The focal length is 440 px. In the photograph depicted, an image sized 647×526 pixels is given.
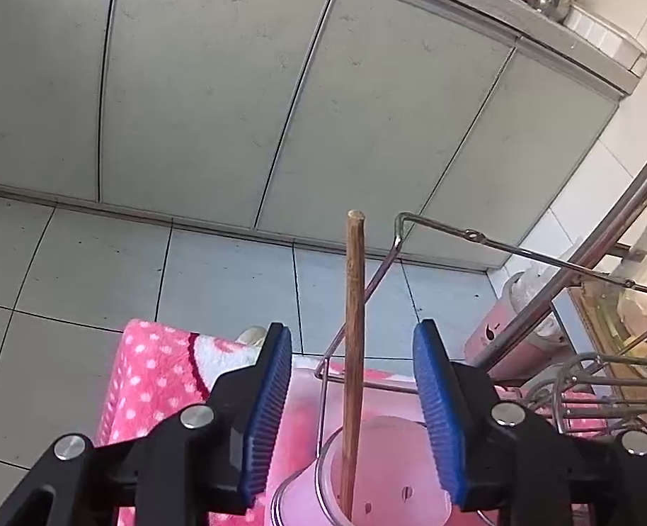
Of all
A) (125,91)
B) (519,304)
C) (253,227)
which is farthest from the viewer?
(253,227)

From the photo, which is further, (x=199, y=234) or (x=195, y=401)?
(x=199, y=234)

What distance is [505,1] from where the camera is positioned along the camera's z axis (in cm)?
67.8

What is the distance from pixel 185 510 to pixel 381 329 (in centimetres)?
105.9

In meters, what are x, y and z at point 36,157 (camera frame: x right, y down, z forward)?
(-0.680, -0.229, 0.844)

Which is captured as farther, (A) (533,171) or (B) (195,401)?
(A) (533,171)

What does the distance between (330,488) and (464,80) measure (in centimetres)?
85.8

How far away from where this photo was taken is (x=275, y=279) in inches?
42.89

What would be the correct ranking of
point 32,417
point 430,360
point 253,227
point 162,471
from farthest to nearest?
1. point 253,227
2. point 32,417
3. point 430,360
4. point 162,471

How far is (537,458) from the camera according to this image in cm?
6.5

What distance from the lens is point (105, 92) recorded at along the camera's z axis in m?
0.76

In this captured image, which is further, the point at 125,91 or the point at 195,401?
the point at 125,91

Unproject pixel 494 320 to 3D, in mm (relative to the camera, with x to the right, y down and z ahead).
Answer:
(432, 151, 1048)

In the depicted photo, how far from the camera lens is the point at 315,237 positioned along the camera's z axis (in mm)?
1132

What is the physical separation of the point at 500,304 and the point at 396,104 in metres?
0.56

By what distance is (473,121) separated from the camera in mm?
899

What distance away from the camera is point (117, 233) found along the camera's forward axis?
39.46 inches

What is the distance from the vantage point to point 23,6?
1.901 ft

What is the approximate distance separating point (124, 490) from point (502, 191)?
1.14 m

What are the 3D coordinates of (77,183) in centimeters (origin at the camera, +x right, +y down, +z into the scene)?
(-59.4, -17.5, 91.8)

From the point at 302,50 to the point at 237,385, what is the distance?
0.78m

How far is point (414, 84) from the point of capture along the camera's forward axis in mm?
823

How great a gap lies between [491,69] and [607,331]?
0.59 metres
